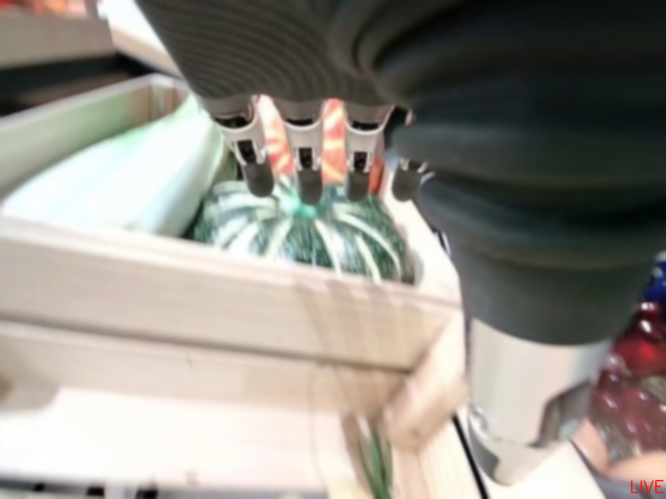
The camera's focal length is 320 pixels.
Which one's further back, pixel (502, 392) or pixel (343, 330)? pixel (343, 330)
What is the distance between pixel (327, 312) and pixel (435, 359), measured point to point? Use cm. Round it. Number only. 10
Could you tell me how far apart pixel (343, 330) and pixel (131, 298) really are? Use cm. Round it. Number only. 16
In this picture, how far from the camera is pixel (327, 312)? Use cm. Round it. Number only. 25
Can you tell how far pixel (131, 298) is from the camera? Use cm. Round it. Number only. 24
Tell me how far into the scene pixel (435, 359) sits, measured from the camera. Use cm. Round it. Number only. 27
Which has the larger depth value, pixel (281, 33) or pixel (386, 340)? pixel (386, 340)
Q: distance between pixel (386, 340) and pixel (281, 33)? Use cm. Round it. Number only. 24
